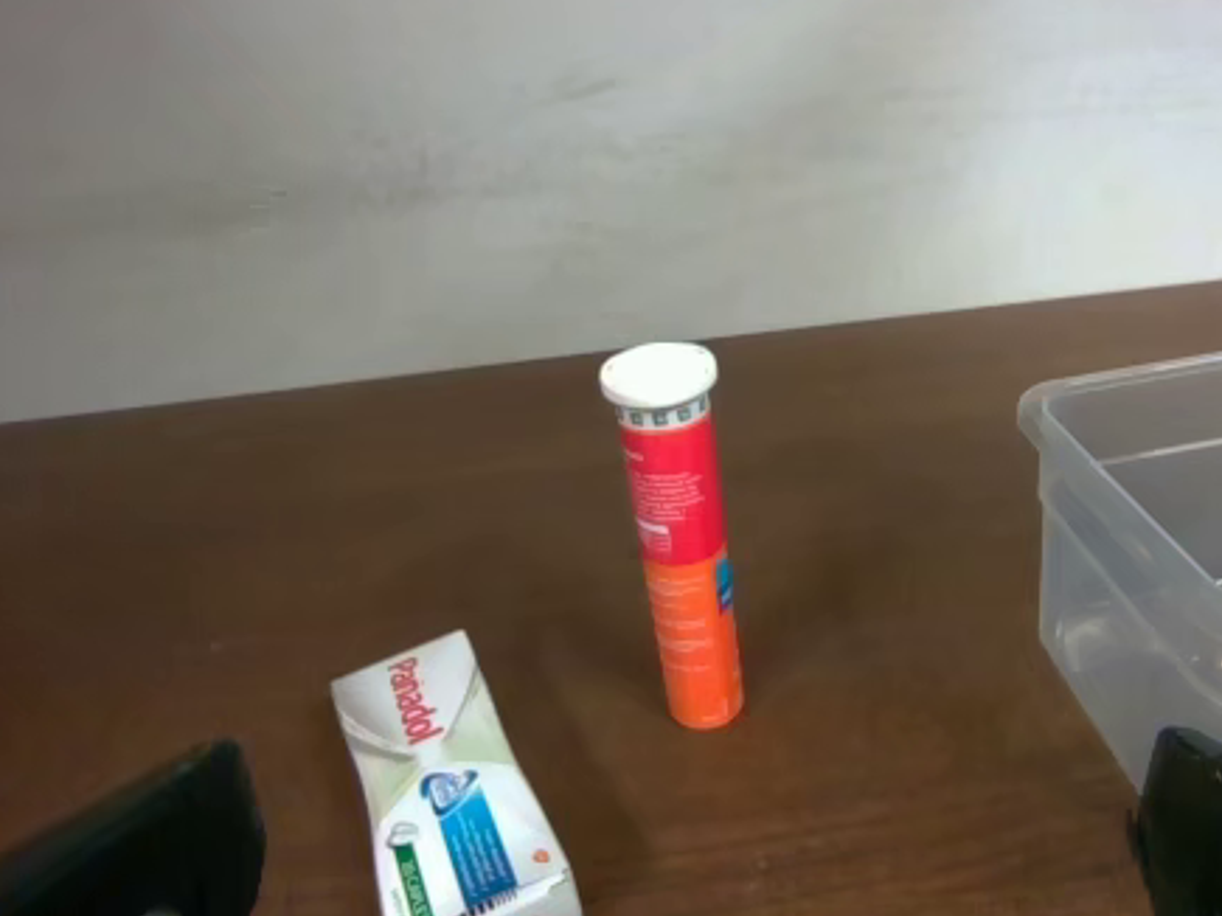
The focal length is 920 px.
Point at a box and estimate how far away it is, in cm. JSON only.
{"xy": [470, 864], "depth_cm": 25.0}
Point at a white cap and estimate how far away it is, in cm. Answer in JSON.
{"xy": [658, 375], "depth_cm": 26.7}
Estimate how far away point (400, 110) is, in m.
0.558
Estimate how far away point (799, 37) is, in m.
0.546
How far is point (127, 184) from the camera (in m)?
0.573
